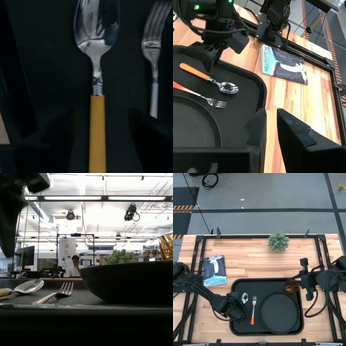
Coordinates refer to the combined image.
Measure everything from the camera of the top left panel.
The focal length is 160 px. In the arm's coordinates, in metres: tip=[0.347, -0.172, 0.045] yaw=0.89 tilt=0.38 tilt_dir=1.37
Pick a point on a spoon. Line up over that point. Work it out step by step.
Spoon: at (96, 24)
Where the gripper would land: (83, 99)
Gap right in the picture ≈ 0.010 m
Gap up in the picture ≈ 0.070 m
Picture right, in the arm's axes = (cos(yaw), sin(yaw)) = (cos(0.89), sin(0.89)) = (0.629, 0.777)
Picture up, in the arm's axes = (-sin(yaw), cos(yaw)) = (-0.777, 0.629)
Move = gap right × picture right + gap up × picture up = 0.010 × (0.629, 0.777) + 0.070 × (-0.777, 0.629) = (-0.048, 0.052) m
New position = tip + move = (0.347, -0.172) + (-0.048, 0.052) = (0.299, -0.120) m
Distance to move = √((-0.048)² + 0.052²) = 0.071 m
Lined up before moving (within 0.02 m)? 0.071 ≥ 0.02, so no
